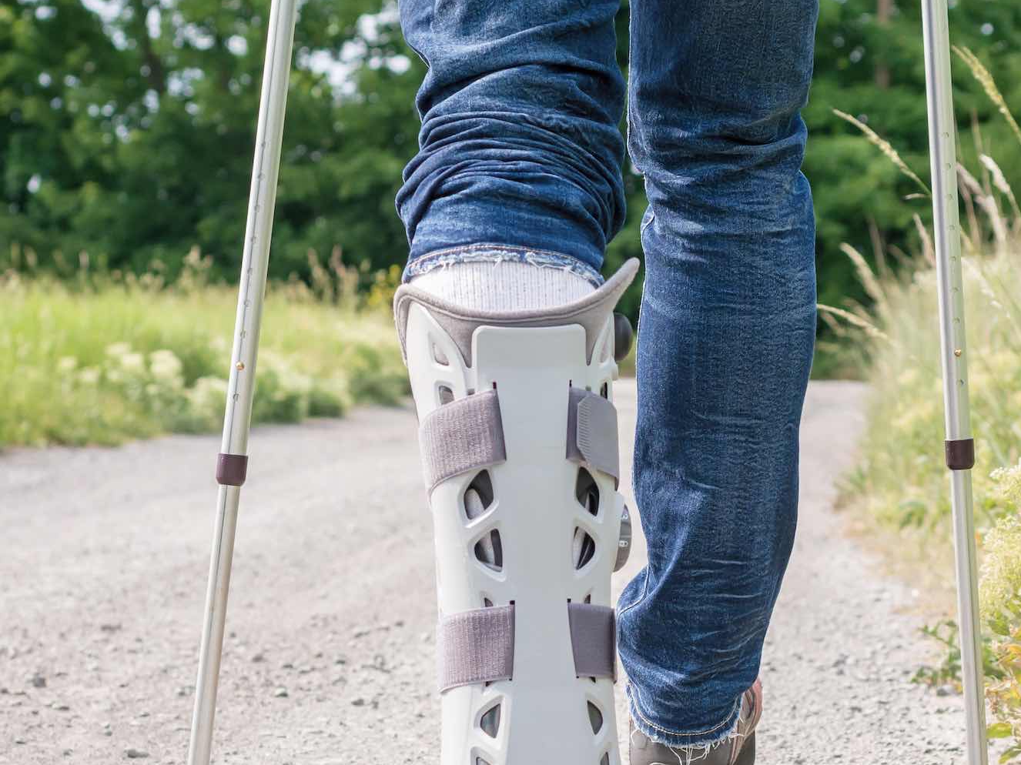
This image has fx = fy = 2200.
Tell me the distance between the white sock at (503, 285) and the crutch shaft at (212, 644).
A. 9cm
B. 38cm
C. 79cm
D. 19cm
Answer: B.
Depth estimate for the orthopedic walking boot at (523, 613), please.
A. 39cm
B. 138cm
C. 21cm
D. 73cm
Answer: B.
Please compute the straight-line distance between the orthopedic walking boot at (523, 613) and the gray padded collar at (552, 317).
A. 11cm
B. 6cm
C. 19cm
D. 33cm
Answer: C.
